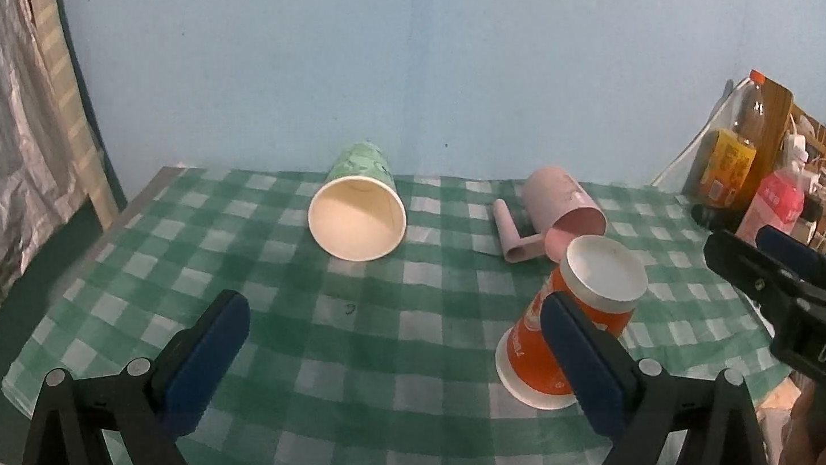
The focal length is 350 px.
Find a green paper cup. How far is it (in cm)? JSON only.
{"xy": [355, 215], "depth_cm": 35.3}
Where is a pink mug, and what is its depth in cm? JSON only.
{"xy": [558, 205], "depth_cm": 31.4}
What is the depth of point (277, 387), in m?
0.204
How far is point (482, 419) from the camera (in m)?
0.194
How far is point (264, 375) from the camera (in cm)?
21.0
